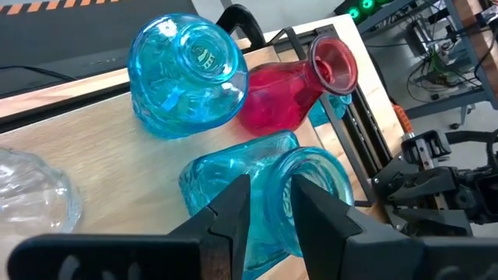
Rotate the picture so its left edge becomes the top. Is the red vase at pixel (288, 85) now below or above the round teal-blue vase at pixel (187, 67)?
Below
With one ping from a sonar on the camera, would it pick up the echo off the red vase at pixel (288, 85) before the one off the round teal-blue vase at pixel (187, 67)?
No
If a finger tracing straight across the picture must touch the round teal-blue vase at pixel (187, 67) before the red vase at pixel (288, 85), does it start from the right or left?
Left
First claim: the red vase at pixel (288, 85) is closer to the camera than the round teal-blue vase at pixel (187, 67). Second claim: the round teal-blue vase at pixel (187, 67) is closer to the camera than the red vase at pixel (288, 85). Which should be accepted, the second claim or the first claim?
The second claim
